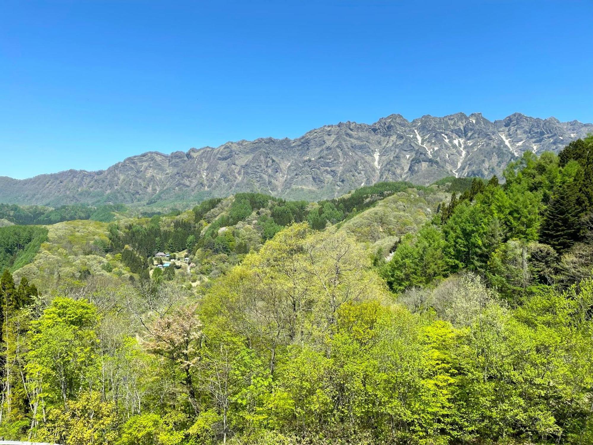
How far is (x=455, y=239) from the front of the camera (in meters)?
55.3

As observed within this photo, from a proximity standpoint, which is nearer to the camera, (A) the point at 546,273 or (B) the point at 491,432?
(B) the point at 491,432

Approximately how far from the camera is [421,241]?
2498 inches

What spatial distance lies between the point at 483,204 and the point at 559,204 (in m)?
22.5

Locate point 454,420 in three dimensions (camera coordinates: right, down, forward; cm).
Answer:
(1349, 1691, 2498)

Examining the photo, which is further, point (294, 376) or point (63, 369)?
point (63, 369)

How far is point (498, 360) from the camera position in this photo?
21.0 metres

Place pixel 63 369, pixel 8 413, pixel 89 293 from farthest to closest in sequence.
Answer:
pixel 89 293 → pixel 8 413 → pixel 63 369

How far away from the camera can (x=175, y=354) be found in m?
24.5

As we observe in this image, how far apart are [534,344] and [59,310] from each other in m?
46.0

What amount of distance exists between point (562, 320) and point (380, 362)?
1517cm

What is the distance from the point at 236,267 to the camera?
144ft

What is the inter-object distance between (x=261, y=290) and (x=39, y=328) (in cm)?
2400

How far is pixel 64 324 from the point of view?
99.0 feet

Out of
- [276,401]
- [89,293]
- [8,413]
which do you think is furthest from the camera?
[89,293]

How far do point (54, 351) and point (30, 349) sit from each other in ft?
42.2

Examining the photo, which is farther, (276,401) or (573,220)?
(573,220)

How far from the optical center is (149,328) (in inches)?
1013

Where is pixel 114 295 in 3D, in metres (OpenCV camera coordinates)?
(-39.60, 15.80, 63.56)

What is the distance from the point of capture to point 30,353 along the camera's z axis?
2603 cm

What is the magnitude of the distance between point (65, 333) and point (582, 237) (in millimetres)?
56833

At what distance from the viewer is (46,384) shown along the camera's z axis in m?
25.7

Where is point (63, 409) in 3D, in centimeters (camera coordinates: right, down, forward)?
(-2056, 1650, 2586)
